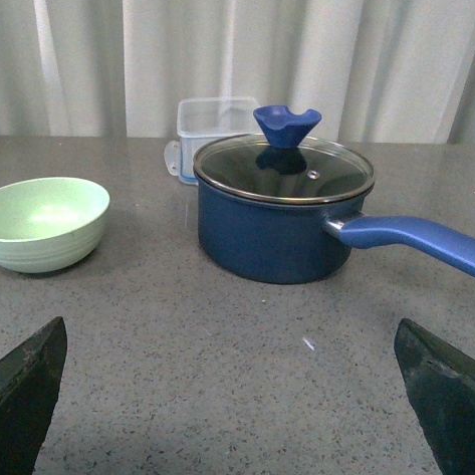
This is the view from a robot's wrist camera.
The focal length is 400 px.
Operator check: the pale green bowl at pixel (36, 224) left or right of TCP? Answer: left
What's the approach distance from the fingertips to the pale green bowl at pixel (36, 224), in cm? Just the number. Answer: 30.4
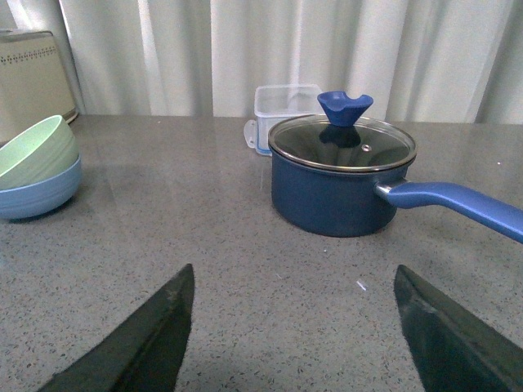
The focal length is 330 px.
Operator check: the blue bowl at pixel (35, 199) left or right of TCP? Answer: left
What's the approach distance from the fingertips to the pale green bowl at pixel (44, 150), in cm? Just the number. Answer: 25.4
